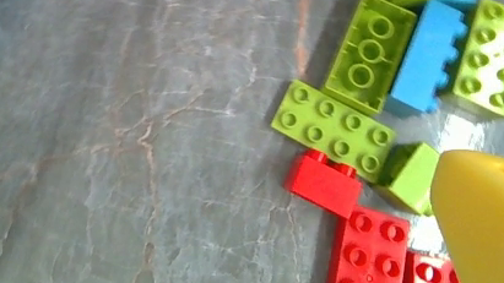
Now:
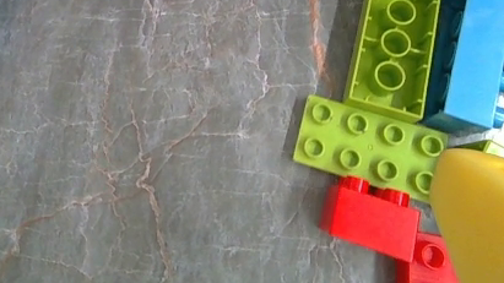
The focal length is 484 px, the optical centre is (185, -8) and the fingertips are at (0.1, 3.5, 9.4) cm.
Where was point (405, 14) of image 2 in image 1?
[383, 29]
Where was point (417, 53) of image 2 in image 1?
[386, 62]
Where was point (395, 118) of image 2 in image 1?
[358, 110]
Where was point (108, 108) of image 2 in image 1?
[121, 77]
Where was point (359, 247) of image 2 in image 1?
[310, 209]
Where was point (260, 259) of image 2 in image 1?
[230, 211]
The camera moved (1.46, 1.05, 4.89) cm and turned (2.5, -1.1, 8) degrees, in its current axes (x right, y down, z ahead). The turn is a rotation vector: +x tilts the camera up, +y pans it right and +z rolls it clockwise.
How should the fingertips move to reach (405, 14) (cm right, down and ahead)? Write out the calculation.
Match in image 1: (383, 29)
Lens distortion: small
Corrected for the turn = (383, 29) rotated by (-2.5, 1.1, -8) degrees = (399, 22)
Shift in y = 22 − 14 = 8 px, too small to triangulate
Depth ≈ 22.9 cm
Right of the camera = (x − centre x) × depth / focal length = (405 − 185) × 22.9 / 484 = 10.4 cm
Down from the camera = (y − centre y) × depth / focal length = (14 − (-8)) × 22.9 / 484 = 1.0 cm
Offset = (right, down, depth) − fingertips = (10.4, 1.0, 22.9) − (0.1, 3.5, 9.4) = (10.3, -2.5, 13.5) cm
Between the fingers? no
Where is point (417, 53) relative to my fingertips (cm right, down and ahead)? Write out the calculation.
Match in image 1: (386, 62)
Lens distortion: small
Corrected for the turn = (386, 62) rotated by (-2.5, 1.1, -8) degrees = (408, 54)
Shift in x = 408 − 417 = -9 px, too small to triangulate
Depth ≈ 22.0 cm
Right of the camera = (x − centre x) × depth / focal length = (417 − 185) × 22.0 / 484 = 10.5 cm
Down from the camera = (y − centre y) × depth / focal length = (53 − (-8)) × 22.0 / 484 = 2.8 cm
Offset = (right, down, depth) − fingertips = (10.5, 2.8, 22.0) − (0.1, 3.5, 9.4) = (10.4, -0.7, 12.6) cm
Between the fingers? no
